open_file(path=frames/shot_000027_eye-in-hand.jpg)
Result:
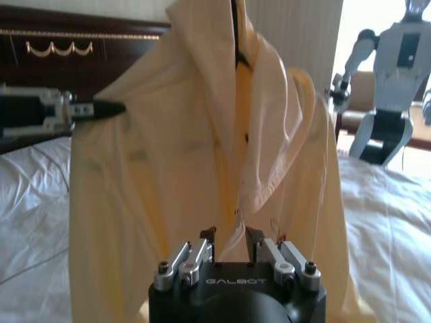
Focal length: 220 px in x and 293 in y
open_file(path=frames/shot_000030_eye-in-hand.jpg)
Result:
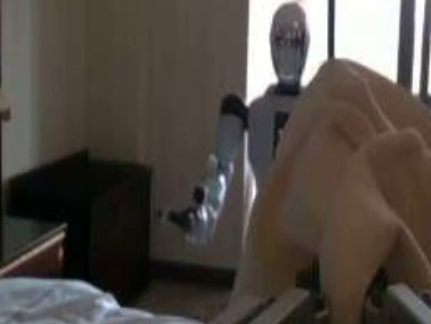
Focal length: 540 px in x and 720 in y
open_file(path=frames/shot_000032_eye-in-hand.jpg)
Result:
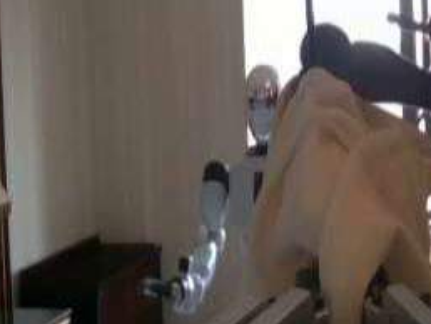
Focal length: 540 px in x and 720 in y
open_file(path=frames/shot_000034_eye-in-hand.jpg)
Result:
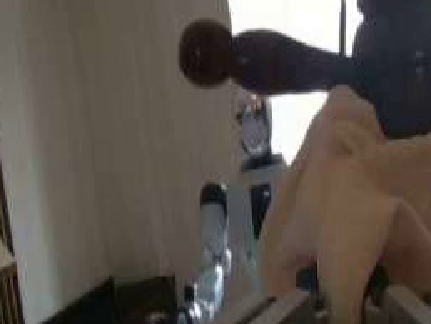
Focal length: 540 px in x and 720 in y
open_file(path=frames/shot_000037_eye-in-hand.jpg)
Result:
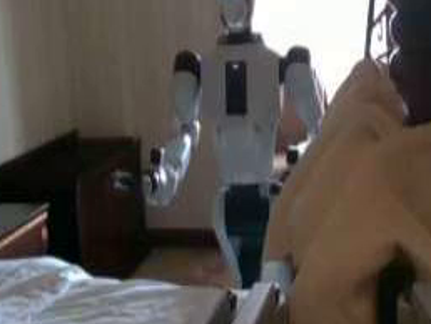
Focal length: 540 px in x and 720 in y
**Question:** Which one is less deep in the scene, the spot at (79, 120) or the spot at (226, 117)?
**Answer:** the spot at (226, 117)

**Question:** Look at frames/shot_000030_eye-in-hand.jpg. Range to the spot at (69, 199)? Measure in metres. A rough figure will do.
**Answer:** approximately 3.2 meters

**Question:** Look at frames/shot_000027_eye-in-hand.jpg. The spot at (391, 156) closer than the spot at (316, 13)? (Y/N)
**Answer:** Y

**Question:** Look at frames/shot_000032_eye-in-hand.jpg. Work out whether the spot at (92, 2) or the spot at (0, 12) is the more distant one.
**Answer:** the spot at (92, 2)

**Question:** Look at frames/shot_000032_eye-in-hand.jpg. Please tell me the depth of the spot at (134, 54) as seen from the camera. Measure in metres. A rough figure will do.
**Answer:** approximately 3.9 meters

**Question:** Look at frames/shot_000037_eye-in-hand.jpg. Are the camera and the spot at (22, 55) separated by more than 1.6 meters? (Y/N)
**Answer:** Y

